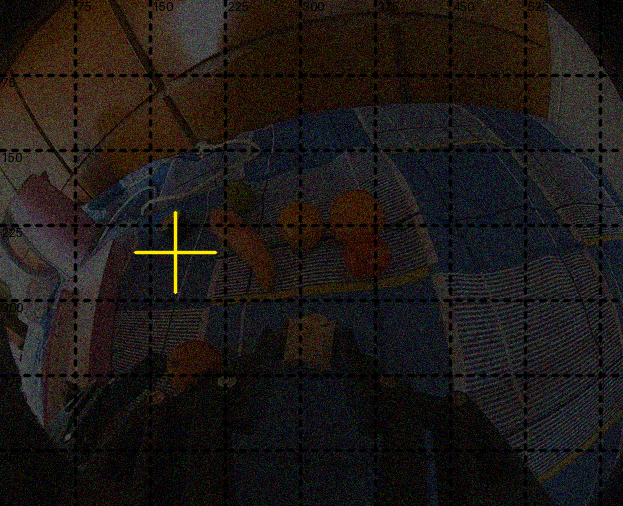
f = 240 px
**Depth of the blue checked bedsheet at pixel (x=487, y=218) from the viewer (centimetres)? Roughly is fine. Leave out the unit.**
15

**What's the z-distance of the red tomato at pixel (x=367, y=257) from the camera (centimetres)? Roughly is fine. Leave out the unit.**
14

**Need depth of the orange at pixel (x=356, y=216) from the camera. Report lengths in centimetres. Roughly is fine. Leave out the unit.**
15

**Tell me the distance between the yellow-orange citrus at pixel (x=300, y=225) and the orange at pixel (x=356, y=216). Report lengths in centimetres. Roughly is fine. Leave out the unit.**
4

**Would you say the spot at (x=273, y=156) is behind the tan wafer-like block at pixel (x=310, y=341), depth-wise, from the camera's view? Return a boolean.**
true

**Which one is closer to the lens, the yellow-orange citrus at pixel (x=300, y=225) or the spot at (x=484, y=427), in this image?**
spot at (x=484, y=427)

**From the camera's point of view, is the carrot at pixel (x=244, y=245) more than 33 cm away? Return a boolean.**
false

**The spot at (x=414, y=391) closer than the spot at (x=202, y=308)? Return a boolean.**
true

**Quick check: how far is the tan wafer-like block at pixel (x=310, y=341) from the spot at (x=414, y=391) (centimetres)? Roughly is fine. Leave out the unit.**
6

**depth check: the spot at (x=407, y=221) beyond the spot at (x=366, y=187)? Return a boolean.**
false

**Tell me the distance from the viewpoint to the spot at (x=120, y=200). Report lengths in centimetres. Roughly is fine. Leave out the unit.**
42

